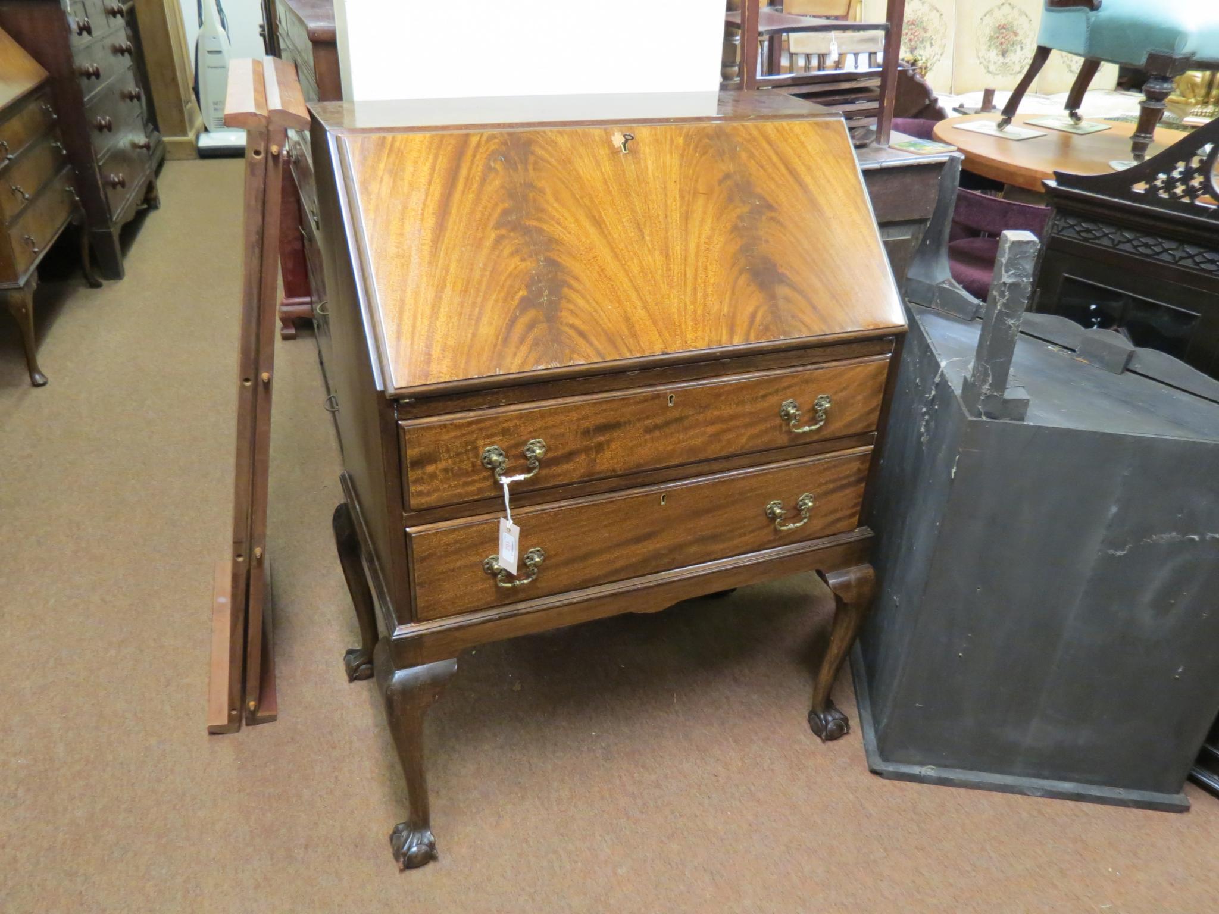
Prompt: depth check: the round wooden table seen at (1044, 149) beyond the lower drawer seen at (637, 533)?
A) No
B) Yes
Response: B

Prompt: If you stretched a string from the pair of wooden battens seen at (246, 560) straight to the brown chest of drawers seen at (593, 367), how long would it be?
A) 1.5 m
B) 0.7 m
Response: B

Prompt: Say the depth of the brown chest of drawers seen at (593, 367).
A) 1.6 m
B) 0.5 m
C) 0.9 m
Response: A

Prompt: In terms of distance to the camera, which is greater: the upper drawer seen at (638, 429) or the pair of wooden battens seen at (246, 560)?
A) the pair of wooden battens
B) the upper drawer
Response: A

